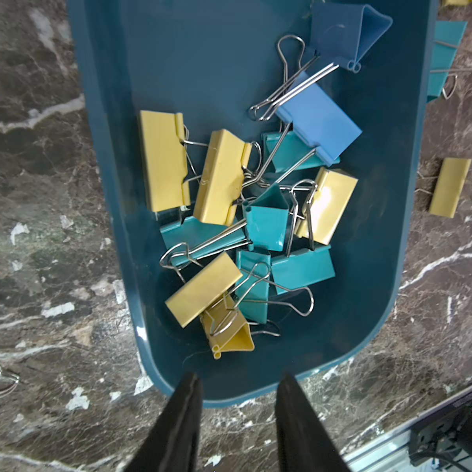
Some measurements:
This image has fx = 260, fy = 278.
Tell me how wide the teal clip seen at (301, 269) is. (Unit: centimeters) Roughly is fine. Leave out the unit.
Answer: 3
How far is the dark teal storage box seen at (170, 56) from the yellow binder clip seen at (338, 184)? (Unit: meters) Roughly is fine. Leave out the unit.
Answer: 0.13
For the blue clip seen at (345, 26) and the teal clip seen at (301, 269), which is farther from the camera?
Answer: teal clip
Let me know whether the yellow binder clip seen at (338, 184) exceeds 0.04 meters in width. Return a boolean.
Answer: false
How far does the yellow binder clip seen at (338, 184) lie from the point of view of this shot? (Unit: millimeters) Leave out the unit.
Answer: 182
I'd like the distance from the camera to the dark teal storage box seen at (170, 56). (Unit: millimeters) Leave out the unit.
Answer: 151
